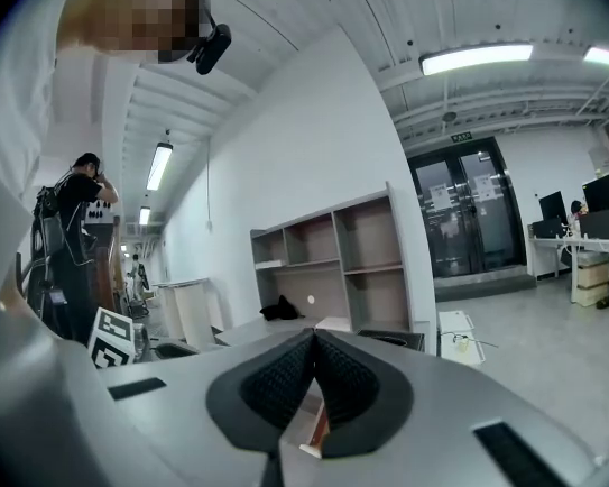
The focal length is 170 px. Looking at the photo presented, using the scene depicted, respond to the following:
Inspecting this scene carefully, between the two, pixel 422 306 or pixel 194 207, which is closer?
pixel 422 306

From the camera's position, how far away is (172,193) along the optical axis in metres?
3.309

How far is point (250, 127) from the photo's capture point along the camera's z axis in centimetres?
140.0

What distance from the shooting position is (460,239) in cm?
239.4

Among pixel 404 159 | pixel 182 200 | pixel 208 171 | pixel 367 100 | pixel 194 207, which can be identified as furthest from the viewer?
pixel 182 200

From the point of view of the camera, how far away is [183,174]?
2786mm

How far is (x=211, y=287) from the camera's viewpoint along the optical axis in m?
1.981

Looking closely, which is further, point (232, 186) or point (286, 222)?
point (232, 186)

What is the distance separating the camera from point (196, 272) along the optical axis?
2.319 metres

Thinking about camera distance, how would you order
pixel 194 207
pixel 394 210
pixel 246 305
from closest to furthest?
pixel 394 210
pixel 246 305
pixel 194 207

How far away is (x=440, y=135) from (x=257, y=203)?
318.0 cm

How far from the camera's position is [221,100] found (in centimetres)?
154.4

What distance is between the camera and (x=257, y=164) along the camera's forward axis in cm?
132.0

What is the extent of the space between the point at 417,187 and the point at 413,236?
3000mm

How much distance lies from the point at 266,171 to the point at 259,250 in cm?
61.3

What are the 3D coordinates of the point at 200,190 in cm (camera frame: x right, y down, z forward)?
(-148.1, -75.1, 216.2)

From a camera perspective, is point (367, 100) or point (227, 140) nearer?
point (367, 100)

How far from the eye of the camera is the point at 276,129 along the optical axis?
3.869ft

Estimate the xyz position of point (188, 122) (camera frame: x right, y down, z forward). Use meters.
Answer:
(-1.519, -1.556, 1.708)

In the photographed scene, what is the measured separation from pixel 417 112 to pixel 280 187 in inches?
89.34

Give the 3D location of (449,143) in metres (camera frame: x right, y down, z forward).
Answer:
(2.626, -1.877, 2.223)

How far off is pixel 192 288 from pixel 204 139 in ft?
6.876

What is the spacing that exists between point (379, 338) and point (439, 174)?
11.707ft
